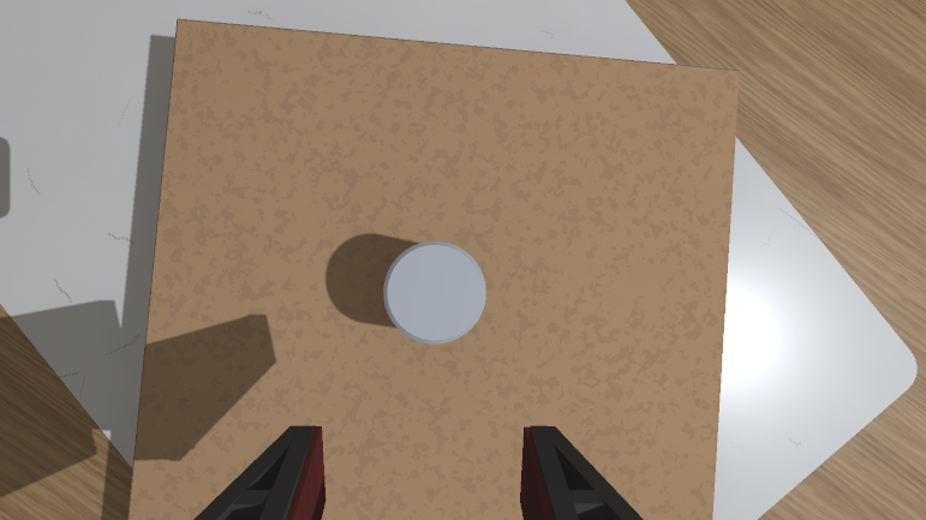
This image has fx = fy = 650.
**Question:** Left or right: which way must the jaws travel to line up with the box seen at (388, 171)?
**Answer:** Left

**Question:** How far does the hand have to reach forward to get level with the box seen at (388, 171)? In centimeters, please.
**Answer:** 14.7 cm

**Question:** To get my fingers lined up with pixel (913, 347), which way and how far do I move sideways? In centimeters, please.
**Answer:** Right: 22.4 cm

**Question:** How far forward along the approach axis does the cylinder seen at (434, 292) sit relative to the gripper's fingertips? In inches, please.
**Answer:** 3.6 in

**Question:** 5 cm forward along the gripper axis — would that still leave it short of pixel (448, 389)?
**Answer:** Yes

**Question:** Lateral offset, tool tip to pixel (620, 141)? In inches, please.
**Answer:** Right: 3.0 in

